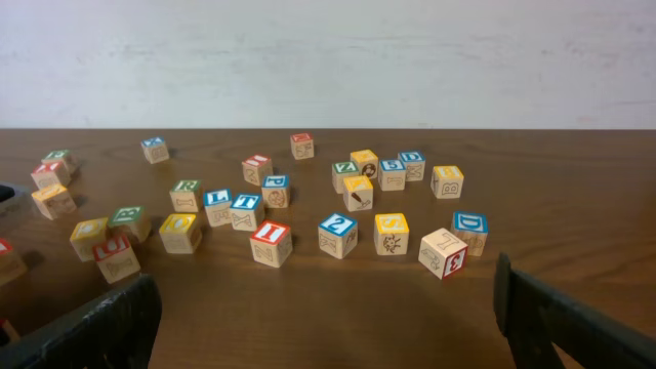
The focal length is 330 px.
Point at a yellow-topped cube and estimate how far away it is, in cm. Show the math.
Location: (391, 229)
Opposite edges: (391, 213), (391, 254)
Span in the image = 254 - 213 = 41 px
Real span ~ 4.0 cm
Distance = focal length * real span / span in the image = 330 * 4.0 / 41 = 32.2 cm
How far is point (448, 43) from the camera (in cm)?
52.6
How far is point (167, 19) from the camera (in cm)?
54.3
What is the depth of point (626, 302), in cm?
26.9
